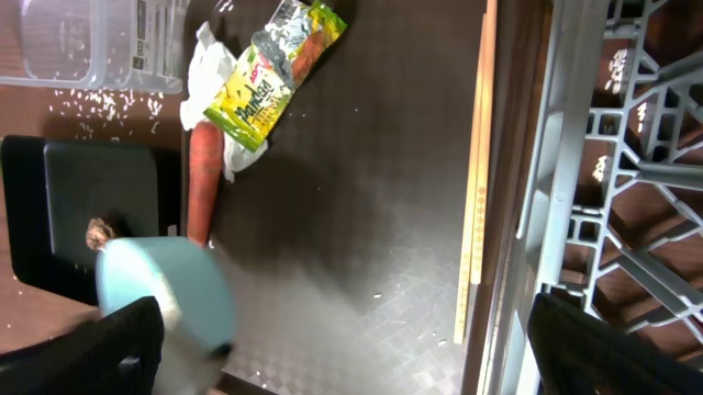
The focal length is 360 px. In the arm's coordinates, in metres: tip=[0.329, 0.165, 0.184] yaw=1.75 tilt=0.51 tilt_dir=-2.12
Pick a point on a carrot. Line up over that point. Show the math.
Carrot: pixel (205, 138)
Spot straight below the gripper: (447, 220)
Gap right in the image ≈ -0.211 m
Gap up in the image ≈ 0.064 m
Image right, in the arm's axes = (cos(yaw), sin(yaw)) = (cos(1.75), sin(1.75)) = (-0.178, 0.984)
Image up, in the arm's axes = (-sin(yaw), cos(yaw)) = (-0.984, -0.178)
Move = gap right * image right + gap up * image up = -0.211 * (-0.178, 0.984) + 0.064 * (-0.984, -0.178) = (-0.025, -0.219) m
Goal = tip + move = (0.329, 0.165) + (-0.025, -0.219) = (0.304, -0.054) m
Length of the move = sqrt((-0.025)^2 + (-0.219)^2) = 0.220 m
Lined up before moving (within 0.02 m)? 0.220 >= 0.02, so no
